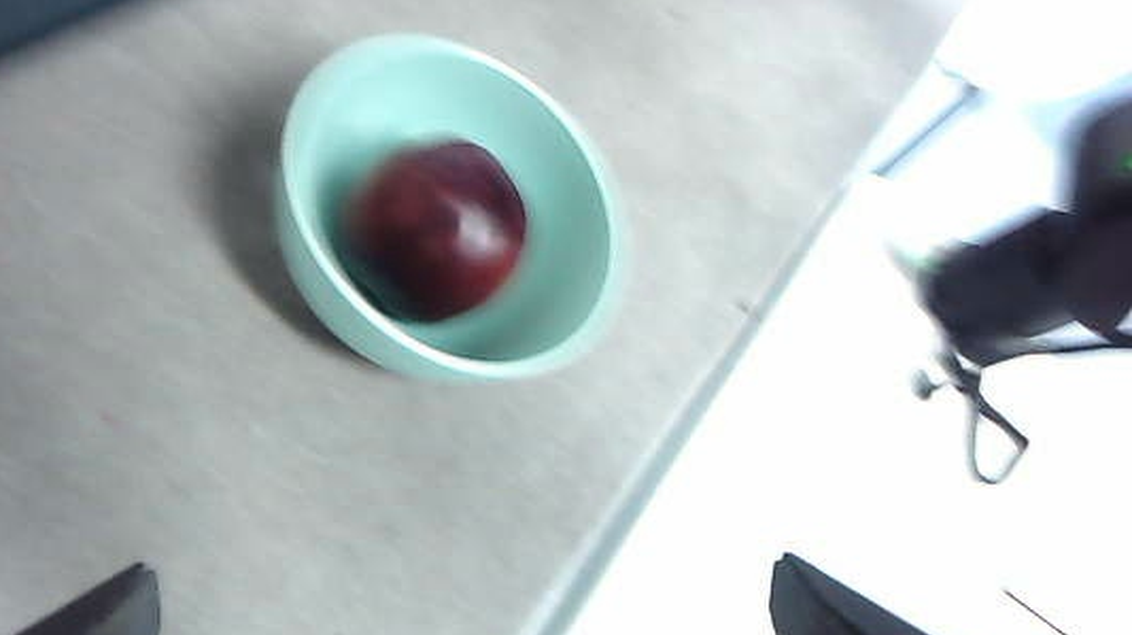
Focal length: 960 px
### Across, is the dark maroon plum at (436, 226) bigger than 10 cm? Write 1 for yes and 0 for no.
0

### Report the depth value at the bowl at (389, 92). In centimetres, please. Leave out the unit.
33.6

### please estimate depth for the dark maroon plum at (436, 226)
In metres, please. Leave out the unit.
0.303

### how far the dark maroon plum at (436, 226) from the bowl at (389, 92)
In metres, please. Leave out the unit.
0.063

